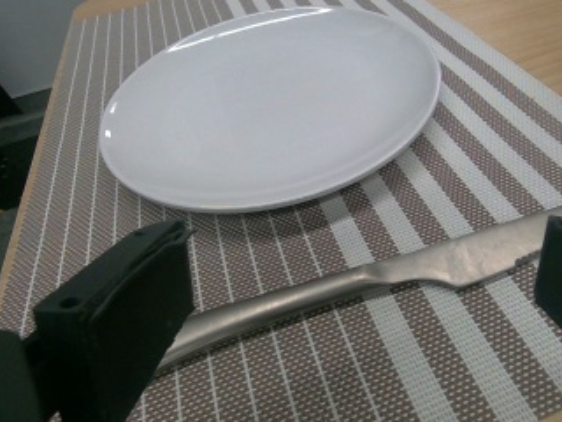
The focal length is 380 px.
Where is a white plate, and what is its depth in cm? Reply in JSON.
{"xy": [283, 101], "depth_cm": 23.7}
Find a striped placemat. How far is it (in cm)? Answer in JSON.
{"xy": [420, 352], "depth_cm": 13.5}
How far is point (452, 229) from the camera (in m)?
0.166
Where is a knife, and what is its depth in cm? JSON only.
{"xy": [466, 259], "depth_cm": 15.4}
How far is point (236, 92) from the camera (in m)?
0.248
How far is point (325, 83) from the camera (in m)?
0.243
